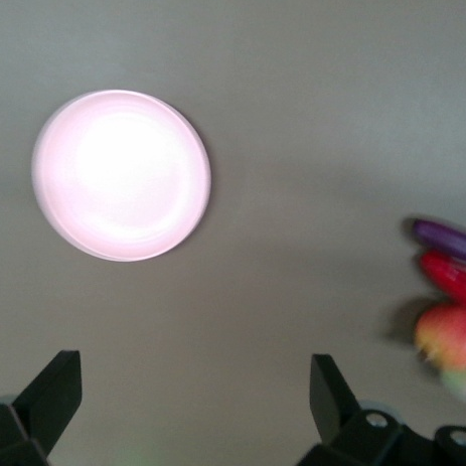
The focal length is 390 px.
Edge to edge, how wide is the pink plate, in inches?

8.2 in.

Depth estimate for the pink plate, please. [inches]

18.3 in.

